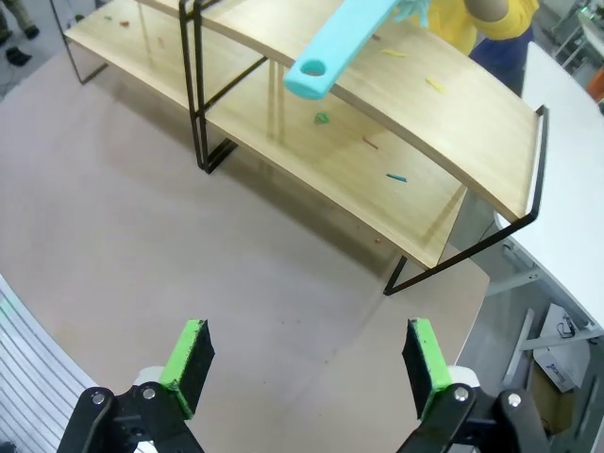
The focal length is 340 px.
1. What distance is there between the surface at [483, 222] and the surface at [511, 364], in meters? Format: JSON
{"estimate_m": 0.787}
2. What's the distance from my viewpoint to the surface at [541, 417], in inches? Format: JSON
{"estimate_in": 53.1}
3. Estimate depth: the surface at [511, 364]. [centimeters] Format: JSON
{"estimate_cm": 143.4}
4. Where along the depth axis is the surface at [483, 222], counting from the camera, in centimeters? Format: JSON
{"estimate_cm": 167.4}
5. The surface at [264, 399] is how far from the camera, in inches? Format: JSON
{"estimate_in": 19.5}
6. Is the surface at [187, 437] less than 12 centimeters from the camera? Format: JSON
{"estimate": true}
